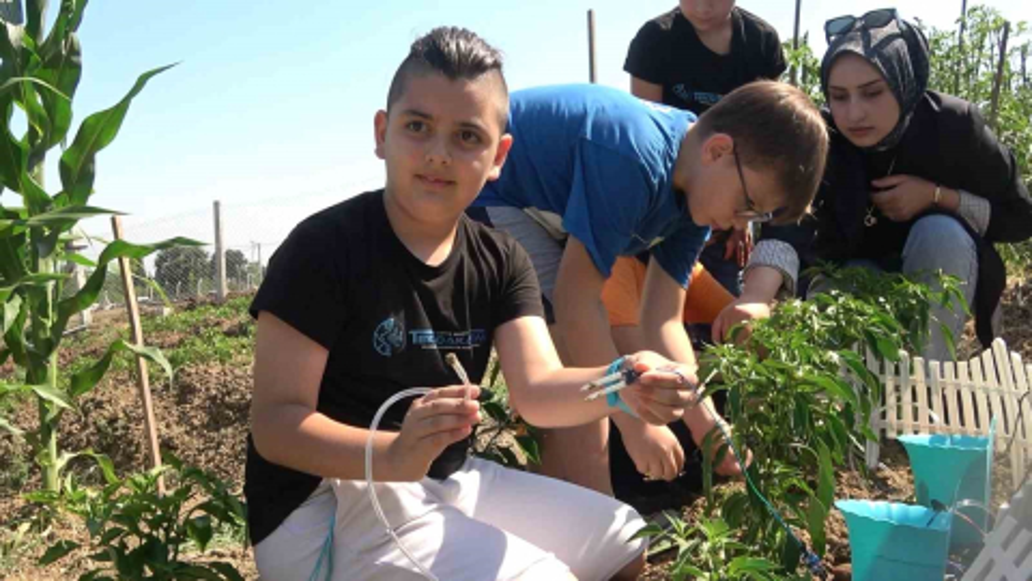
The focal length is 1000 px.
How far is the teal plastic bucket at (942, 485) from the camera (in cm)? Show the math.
Endpoints: (955, 434), (955, 550)
Actual size ≈ 24.9 cm
Size in pixels = 550 − 434 = 116 px
Distance from the camera = focal length × actual size ÷ size in pixels = 1000 × 24.9 ÷ 116 = 214.7 cm
